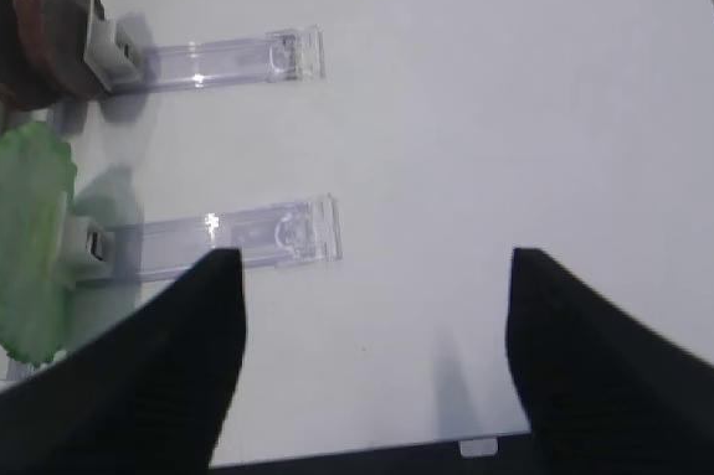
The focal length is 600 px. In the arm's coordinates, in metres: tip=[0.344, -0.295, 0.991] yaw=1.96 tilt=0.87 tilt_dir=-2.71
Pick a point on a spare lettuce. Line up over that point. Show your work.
Spare lettuce: at (25, 238)
Going straight down, the gripper lands at: (394, 410)
Offset right in the picture ≈ -0.165 m
Offset up in the picture ≈ 0.066 m
Picture right, in the arm's axes = (cos(yaw), sin(yaw)) = (cos(1.96), sin(1.96)) = (-0.379, 0.925)
Picture up, in the arm's axes = (-sin(yaw), cos(yaw)) = (-0.925, -0.379)
Move = offset right × picture right + offset up × picture up = -0.165 × (-0.379, 0.925) + 0.066 × (-0.925, -0.379) = (0.001, -0.178) m
New position = tip + move = (0.344, -0.295) + (0.001, -0.178) = (0.345, -0.473) m
Length of the move = √(0.001² + (-0.178)²) = 0.178 m
Lined up before moving (within 0.02 m)? 0.178 ≥ 0.02, so no
